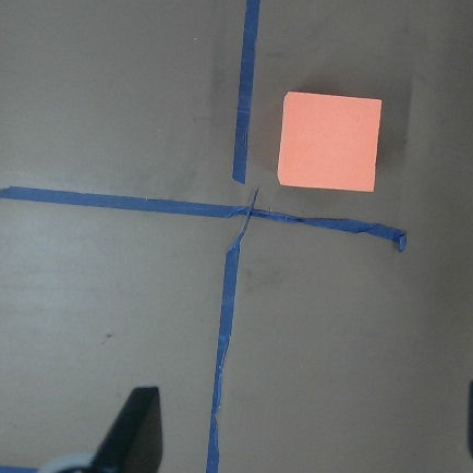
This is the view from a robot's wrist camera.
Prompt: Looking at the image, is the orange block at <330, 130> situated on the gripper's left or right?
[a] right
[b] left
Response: a

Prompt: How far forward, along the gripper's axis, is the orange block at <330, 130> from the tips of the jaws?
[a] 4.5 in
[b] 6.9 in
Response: b

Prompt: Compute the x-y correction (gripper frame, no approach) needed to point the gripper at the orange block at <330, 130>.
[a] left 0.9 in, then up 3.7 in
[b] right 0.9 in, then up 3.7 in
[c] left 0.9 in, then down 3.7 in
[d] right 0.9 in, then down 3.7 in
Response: b

